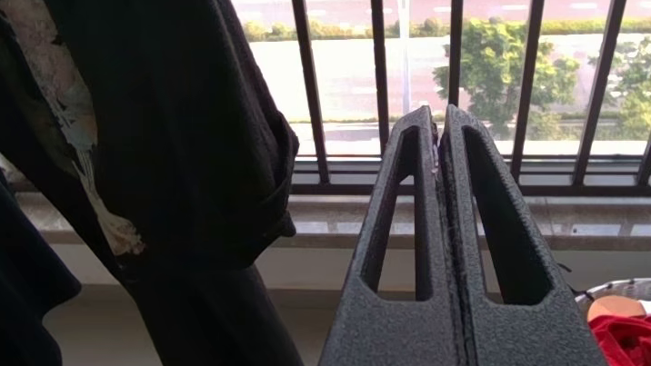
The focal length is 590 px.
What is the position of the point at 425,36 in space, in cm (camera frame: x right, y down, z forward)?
(17.8, -25.8, 102.6)

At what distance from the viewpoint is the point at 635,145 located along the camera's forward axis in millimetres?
1150

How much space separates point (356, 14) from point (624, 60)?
1.587 feet

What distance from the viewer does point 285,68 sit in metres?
1.12

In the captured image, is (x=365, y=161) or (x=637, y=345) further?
(x=365, y=161)

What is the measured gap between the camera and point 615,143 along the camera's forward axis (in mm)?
1154

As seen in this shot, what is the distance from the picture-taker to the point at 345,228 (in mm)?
1242

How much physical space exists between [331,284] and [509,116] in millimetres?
561

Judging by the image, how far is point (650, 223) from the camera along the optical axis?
3.786 ft

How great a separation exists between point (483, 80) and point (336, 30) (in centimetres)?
28.6

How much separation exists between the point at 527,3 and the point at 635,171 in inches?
18.28

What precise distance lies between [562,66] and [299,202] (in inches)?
23.85

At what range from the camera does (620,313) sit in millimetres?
938

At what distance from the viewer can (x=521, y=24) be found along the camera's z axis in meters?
0.98

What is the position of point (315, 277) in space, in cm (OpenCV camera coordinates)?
(-1.7, 21.2, 137.3)

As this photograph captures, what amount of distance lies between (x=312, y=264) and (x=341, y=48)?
1.649ft

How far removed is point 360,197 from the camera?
1289mm

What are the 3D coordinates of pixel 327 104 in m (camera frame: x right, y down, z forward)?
(0.008, -0.155, 1.174)

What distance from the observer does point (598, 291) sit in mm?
976
